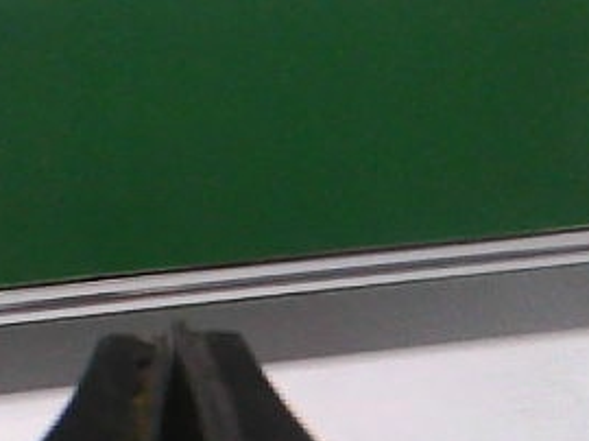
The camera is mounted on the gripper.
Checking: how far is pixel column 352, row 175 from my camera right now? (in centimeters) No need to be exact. 39 centimeters.
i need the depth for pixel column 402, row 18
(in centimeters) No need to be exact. Looks like 44 centimeters.
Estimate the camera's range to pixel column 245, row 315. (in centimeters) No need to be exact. Its depth is about 43 centimeters.
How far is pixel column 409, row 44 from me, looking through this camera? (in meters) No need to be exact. 0.43 meters, roughly.
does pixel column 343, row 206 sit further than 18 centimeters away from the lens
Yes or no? Yes
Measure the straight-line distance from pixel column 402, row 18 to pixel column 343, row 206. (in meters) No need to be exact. About 0.10 meters, straight-line.
